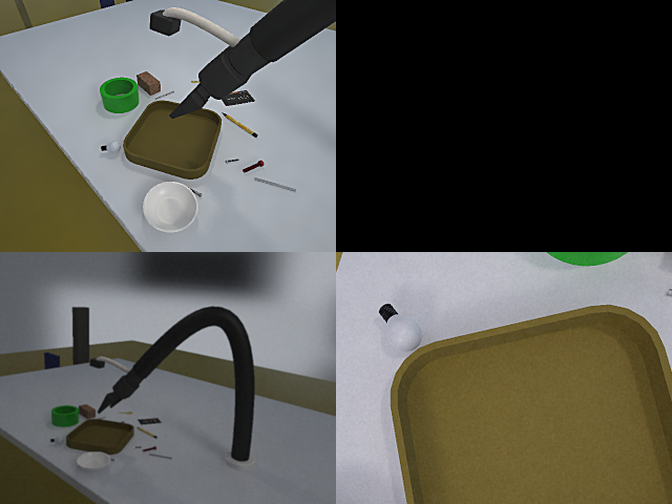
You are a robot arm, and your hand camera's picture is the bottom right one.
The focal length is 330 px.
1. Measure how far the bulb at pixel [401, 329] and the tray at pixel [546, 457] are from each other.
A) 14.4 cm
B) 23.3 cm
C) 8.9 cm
A) 14.4 cm
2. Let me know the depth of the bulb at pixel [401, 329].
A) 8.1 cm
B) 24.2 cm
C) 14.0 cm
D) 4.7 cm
B) 24.2 cm
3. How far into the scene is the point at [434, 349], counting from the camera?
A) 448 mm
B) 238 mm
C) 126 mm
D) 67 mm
B) 238 mm
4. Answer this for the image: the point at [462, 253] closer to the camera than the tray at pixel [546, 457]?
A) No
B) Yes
A) No
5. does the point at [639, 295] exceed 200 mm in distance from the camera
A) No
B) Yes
B) Yes
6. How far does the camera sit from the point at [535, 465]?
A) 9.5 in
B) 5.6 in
A) 9.5 in
